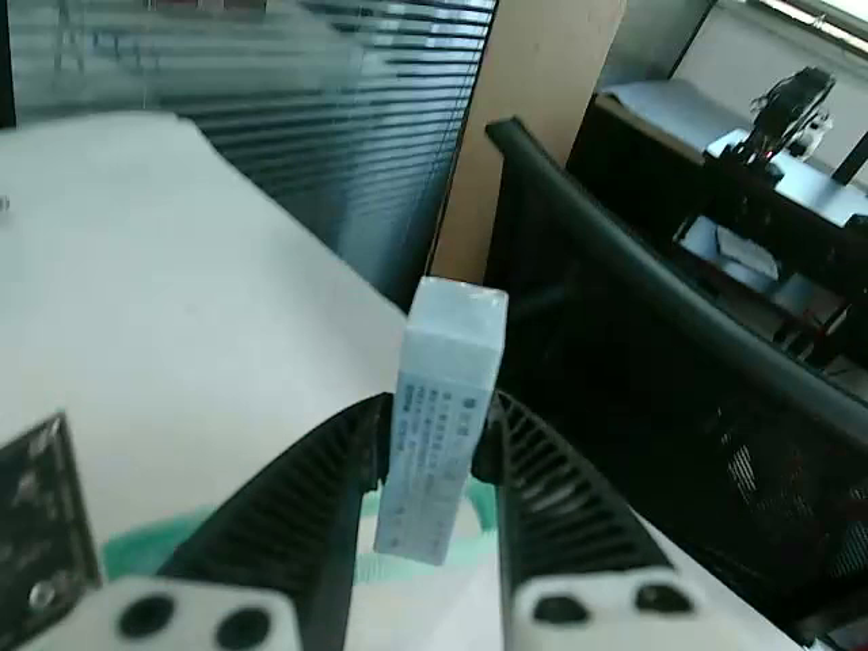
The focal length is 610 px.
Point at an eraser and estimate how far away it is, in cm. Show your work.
Position in the image: (441, 387)
Endpoints: (392, 412), (481, 430)
Size in pixels = sqrt((481 - 392)**2 + (430 - 412)**2) = 91 px
Real size ~ 1.8 cm
Distance from the camera = focal length * real size / size in pixels = 610 * 1.8 / 91 = 12.1 cm
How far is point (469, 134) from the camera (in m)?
0.984
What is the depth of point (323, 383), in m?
0.491
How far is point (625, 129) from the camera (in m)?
1.293
